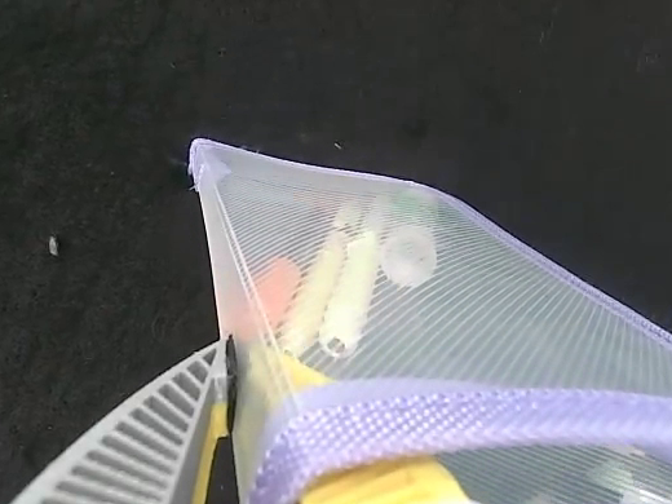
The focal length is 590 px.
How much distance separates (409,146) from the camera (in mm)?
300

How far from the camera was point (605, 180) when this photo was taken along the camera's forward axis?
0.330 metres

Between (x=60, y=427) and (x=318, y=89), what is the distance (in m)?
0.196

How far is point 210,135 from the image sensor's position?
0.274 m

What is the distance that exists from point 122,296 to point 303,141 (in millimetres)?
112

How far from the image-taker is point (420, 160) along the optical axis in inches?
11.86

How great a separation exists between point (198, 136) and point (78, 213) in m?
0.065

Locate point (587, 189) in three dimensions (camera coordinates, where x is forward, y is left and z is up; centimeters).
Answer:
(32.7, -13.5, 3.4)

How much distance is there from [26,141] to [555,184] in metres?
0.262

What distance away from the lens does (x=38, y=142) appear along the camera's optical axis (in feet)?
0.832

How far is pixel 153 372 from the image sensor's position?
0.261 meters

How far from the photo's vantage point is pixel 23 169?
0.825ft

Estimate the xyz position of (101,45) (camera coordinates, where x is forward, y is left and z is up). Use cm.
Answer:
(26.3, 10.7, 9.4)

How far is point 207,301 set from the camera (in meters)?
0.270
